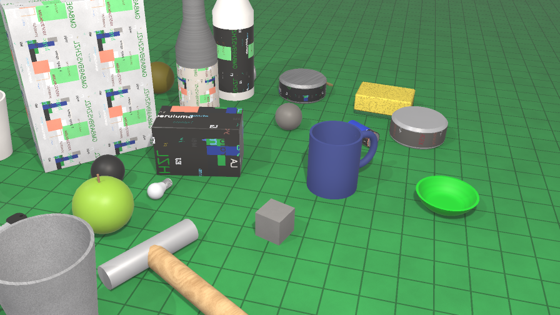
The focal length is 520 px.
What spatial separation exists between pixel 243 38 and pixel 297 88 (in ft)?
0.406

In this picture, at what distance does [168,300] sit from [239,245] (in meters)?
0.106

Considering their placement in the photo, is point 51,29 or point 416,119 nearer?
point 51,29

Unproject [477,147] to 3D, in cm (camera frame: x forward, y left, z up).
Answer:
(80.1, -30.1, 1.6)

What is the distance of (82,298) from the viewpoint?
43.0 centimetres

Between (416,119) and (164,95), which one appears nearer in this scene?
(416,119)

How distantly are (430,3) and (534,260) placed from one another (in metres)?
1.085

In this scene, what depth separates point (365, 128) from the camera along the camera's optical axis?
0.790 meters

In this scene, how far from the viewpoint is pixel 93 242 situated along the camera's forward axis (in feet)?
1.411

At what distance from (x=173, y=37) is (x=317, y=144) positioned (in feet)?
2.224

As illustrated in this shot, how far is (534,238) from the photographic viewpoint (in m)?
0.619

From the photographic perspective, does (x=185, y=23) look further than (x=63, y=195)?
Yes

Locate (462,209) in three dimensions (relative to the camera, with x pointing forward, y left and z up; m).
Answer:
(0.628, -0.219, -0.062)

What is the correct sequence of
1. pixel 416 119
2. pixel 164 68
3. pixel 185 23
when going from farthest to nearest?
1. pixel 164 68
2. pixel 416 119
3. pixel 185 23

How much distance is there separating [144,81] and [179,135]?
4.16 inches

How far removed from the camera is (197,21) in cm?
72.4

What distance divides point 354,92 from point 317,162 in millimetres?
341

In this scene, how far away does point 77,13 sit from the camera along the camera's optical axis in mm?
642

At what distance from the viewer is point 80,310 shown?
1.427 ft

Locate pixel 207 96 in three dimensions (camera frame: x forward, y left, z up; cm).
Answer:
(77.1, 10.6, 9.0)

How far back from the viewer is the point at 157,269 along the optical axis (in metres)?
0.538

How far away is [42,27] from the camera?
629 millimetres

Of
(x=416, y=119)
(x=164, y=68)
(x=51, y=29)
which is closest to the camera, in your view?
(x=51, y=29)
